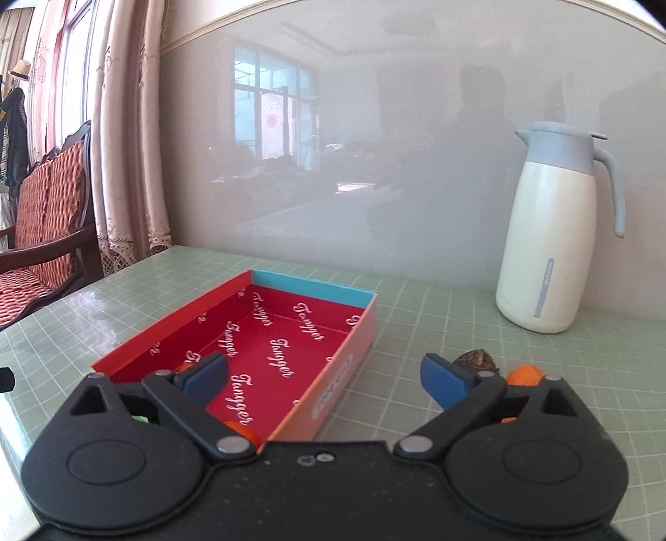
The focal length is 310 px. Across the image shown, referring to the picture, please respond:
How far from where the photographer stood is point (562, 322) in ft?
1.018

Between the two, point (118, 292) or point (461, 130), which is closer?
point (461, 130)

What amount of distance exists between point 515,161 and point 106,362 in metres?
0.549

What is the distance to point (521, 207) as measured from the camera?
319 mm

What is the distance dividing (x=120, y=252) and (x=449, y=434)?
0.775m

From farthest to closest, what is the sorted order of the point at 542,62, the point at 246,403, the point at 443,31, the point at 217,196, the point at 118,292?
1. the point at 217,196
2. the point at 118,292
3. the point at 443,31
4. the point at 542,62
5. the point at 246,403

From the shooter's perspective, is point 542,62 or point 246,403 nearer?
point 246,403

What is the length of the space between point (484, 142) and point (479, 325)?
0.268m

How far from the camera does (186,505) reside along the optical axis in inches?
1.48

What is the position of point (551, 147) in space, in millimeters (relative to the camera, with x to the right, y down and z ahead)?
(258, -157, 263)

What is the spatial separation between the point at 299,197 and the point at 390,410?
417mm

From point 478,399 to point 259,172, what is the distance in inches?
22.67

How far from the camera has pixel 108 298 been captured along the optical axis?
412mm

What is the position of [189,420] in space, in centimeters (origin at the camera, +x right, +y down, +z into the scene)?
(-3.3, 3.2, 6.3)

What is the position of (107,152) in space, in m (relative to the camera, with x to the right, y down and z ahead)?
(-0.504, -0.303, 0.531)

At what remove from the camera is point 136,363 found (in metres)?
0.233

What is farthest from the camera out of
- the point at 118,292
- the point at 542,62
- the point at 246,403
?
the point at 118,292

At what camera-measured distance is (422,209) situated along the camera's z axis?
0.464 metres

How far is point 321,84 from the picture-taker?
45.2 cm

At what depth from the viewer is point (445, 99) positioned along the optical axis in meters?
0.384

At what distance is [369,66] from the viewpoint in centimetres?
40.9

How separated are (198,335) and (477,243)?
0.413m
